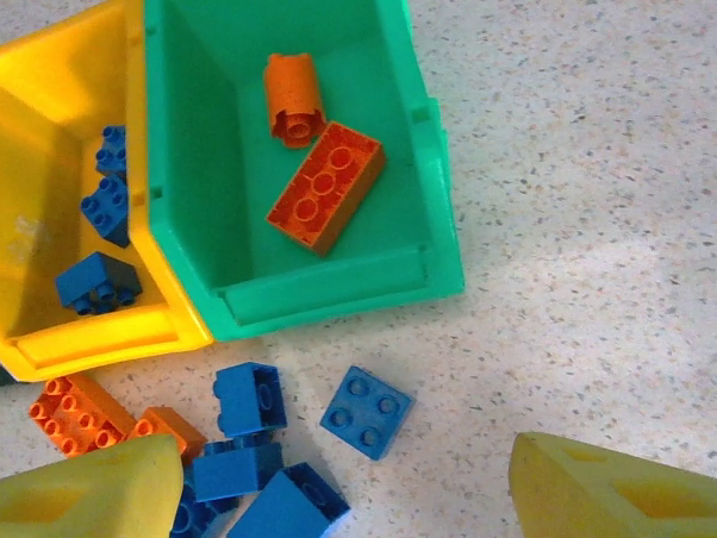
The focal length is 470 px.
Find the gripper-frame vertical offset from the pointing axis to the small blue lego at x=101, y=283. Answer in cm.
3.8 centimeters down
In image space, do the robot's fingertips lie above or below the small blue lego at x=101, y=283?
below
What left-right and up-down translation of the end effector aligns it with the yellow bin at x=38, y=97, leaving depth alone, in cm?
18.5 centimeters left; 5.1 centimeters up
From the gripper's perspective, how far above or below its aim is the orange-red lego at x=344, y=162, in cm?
2.2 centimeters up
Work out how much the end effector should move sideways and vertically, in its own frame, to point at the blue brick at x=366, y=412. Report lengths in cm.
1.1 centimeters right; 7.1 centimeters down
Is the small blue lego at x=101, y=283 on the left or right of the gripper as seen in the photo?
left
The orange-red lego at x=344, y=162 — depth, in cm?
24.5 centimeters
